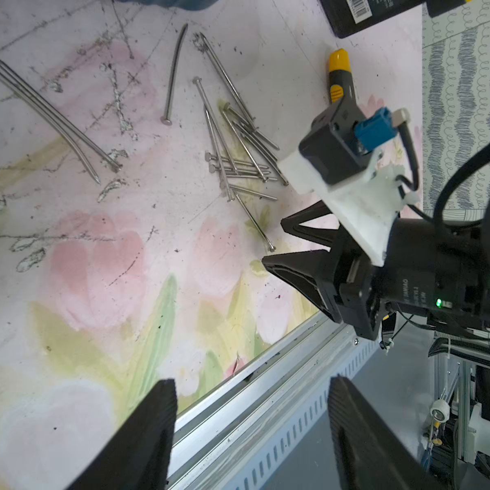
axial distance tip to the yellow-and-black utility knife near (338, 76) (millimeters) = 308
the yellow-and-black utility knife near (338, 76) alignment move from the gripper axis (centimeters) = right by 10.2 and up by 10.2
